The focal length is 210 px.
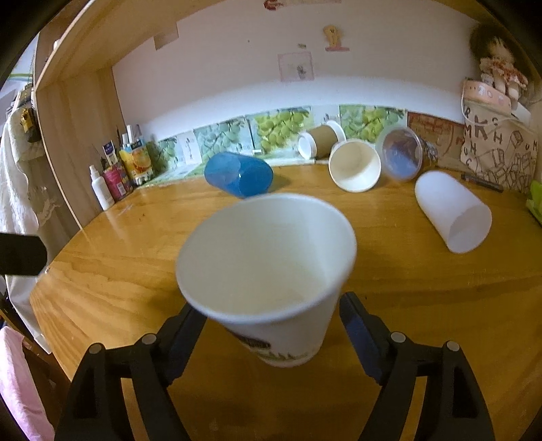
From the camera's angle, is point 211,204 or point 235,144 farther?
point 235,144

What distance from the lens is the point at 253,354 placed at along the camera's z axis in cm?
12.4

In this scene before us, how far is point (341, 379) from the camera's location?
0.100m

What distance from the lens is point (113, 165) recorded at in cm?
42.0

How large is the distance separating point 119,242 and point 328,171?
1.231 feet

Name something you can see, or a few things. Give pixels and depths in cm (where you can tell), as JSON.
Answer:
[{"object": "blue cup", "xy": [239, 173], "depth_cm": 26.3}, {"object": "panda paper cup", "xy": [268, 268]}, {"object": "white plastic cup", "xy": [452, 215], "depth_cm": 13.3}]

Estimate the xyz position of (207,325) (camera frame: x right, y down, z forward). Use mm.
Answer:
(-52, 67, 147)

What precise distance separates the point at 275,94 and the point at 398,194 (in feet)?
1.091

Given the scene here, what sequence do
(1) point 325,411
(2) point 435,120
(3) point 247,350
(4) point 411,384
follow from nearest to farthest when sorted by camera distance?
1. (4) point 411,384
2. (1) point 325,411
3. (3) point 247,350
4. (2) point 435,120

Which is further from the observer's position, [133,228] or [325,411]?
[133,228]

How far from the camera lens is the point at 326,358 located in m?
0.114

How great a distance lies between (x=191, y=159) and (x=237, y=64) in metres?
0.293

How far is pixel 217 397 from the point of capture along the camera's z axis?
3.98 inches

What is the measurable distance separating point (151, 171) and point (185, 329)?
60.1cm

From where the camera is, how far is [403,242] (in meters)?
0.178

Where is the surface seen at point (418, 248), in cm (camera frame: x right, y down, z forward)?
(14.0, 0.8, 16.8)

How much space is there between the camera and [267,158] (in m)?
0.434

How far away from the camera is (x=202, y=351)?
0.129m
